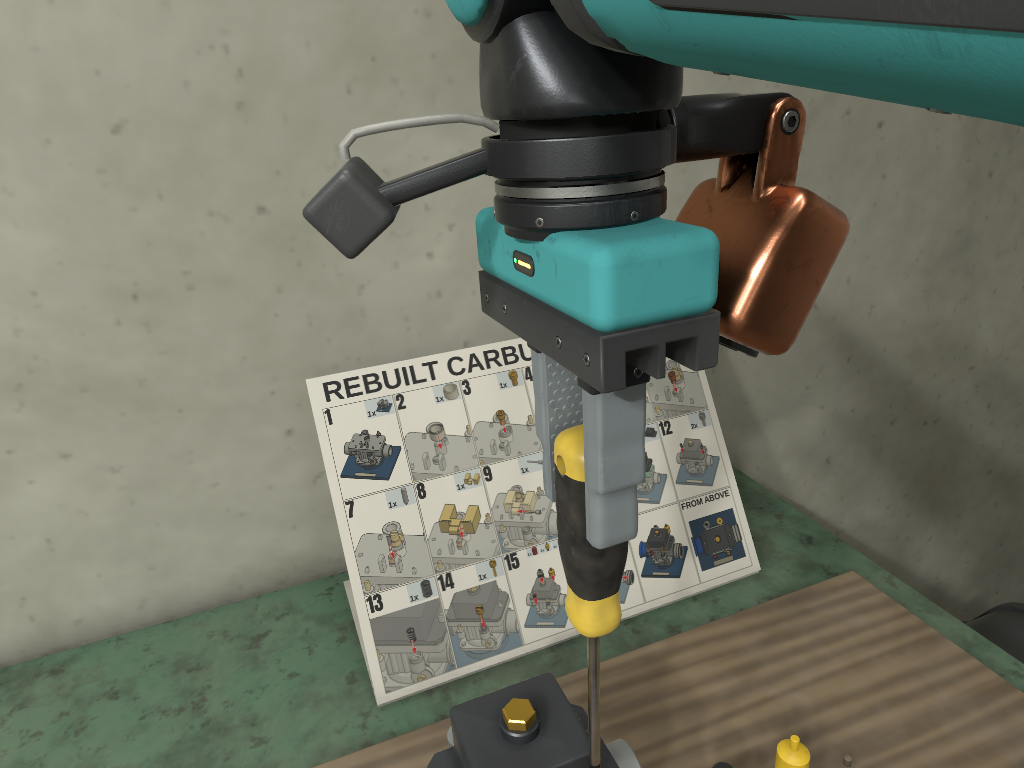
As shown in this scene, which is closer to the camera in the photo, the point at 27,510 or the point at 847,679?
the point at 847,679

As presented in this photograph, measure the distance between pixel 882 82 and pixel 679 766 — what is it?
55.3cm

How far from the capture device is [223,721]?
0.614 meters

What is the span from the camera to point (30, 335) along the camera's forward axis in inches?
24.07

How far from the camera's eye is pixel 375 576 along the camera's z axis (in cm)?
63.1

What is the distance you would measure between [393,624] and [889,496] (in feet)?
2.929

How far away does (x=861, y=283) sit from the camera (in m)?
0.957

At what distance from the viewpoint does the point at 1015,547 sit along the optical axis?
1338mm

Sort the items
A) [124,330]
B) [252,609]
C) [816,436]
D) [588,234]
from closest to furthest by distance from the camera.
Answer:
[588,234] < [124,330] < [252,609] < [816,436]

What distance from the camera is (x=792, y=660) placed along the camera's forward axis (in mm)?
620

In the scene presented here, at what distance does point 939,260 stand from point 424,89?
784mm

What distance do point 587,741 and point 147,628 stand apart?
550mm

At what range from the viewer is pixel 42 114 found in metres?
0.562

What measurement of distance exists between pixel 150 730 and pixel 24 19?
598 millimetres

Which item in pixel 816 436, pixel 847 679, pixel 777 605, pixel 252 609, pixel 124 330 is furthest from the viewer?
pixel 816 436

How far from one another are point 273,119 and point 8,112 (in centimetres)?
20.2

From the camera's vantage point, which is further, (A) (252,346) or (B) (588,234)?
(A) (252,346)

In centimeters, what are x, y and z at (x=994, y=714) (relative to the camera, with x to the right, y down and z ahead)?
(38.8, 26.5, 55.5)

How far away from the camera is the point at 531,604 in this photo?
0.668 meters

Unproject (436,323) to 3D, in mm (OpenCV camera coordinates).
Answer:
(-82, -65, 747)

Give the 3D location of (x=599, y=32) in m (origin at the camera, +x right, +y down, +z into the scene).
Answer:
(0.021, -0.084, 0.165)

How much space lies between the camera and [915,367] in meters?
1.056

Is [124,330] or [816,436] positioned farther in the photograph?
[816,436]
